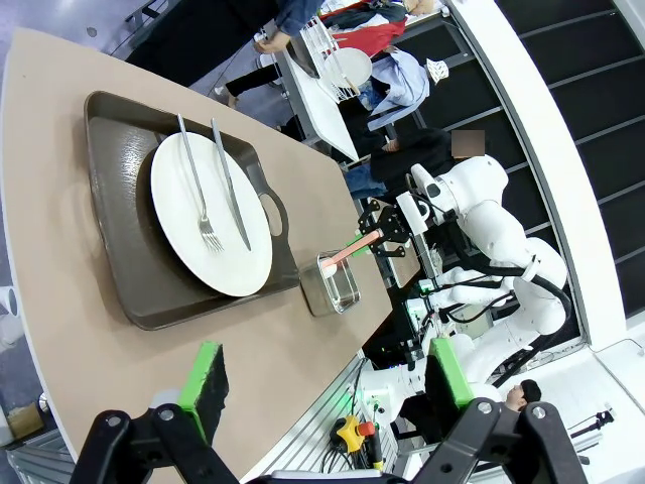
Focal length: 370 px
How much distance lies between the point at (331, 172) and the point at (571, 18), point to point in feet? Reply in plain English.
Measured in 3D, the distance from the point at (331, 172) to the point at (571, 18) is 16.8ft.
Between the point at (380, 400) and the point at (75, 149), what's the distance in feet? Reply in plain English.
Straight-line distance, the point at (380, 400) to the point at (75, 149): 3.6ft.
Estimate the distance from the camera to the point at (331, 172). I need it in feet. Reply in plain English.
In this image, the depth of the point at (331, 172) is roughly 4.0ft.
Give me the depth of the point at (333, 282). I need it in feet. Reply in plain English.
The estimated depth of the point at (333, 282) from the camera is 2.7ft.
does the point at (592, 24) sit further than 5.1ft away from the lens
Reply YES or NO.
YES.
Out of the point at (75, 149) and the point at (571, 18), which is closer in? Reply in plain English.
Of the point at (75, 149) and the point at (571, 18), nearest the camera position is the point at (75, 149).
